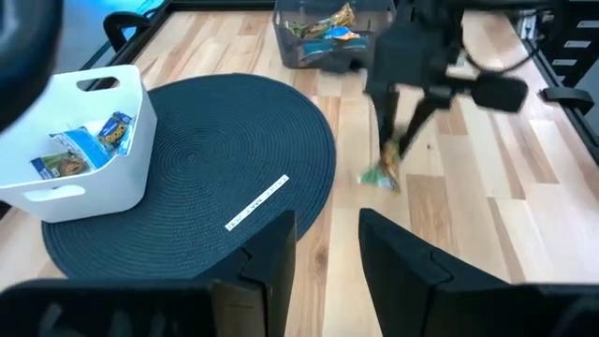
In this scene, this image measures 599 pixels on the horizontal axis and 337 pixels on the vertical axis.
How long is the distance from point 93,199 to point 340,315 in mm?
289

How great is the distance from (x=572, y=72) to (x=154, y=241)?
0.946 meters

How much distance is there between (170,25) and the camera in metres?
0.670

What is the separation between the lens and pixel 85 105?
43.3cm

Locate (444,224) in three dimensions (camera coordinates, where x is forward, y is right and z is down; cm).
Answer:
(33.3, 15.7, 5.8)

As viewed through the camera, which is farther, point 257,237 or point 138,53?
point 138,53

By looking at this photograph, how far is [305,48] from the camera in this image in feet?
1.666

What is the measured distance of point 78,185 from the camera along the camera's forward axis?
312mm

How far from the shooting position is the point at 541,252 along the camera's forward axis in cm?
30.8

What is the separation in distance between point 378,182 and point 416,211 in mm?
56

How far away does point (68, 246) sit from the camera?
339 mm

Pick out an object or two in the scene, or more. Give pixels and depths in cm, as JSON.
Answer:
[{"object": "bar", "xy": [383, 175], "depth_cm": 36.8}]

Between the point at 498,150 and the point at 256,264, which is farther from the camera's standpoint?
the point at 498,150

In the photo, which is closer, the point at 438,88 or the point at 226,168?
the point at 438,88

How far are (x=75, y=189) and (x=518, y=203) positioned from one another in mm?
488

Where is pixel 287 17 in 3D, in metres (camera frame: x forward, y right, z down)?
(0.572, -0.026, -0.292)

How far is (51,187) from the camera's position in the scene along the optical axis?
303mm

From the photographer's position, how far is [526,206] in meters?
0.341
